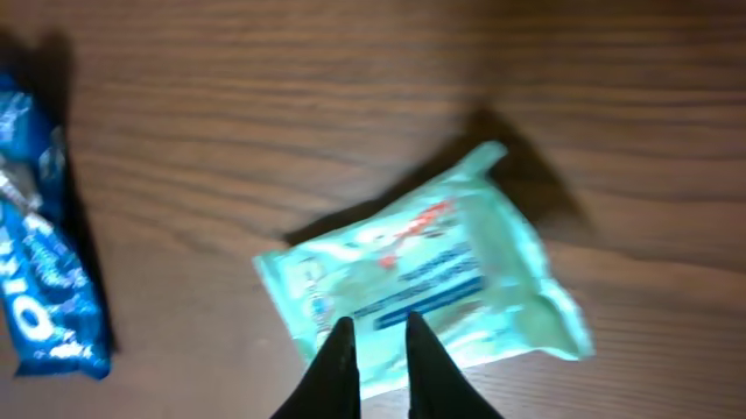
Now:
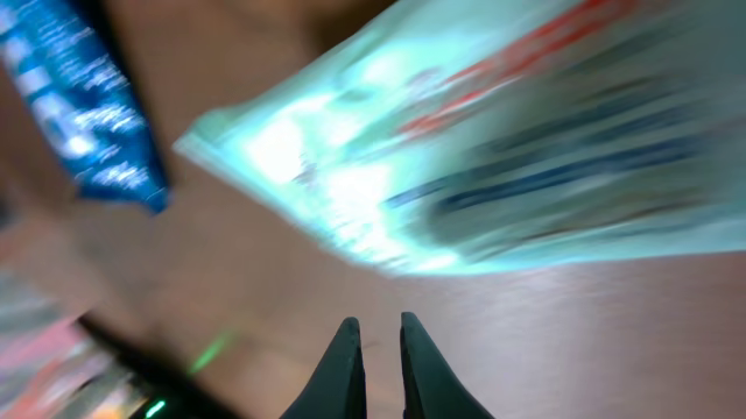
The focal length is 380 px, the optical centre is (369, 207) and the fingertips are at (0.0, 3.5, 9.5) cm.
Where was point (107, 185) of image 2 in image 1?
[66, 357]
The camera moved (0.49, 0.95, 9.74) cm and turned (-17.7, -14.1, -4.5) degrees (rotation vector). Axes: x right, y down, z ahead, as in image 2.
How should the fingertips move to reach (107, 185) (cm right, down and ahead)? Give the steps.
Match in image 1: (66, 357)
Lens distortion: small
Without the rotation = (66, 357) rotated by (17.7, 14.1, 4.5) degrees = (203, 205)
Parallax in x = 203 - 107 = 96 px
Pixels from centre = 203 - 369 = -166 px
Depth = (focal length * move right - pixels from centre * move ahead) / parallax = (380 * 0.49 - (-166) * 9.74) / 96 = (186.2 - (-1616.84)) / 96 = 1803.04 / 96 = 18.8 cm
Right of the camera ~ -13.1 cm
Down from the camera ~ -1.1 cm
From the fingertips = (right, down, depth) - fingertips = (-13.1, -1.1, 18.8) - (0.0, 3.5, 9.5) = (-13.1, -4.6, 9.3) cm
Between the fingers? no
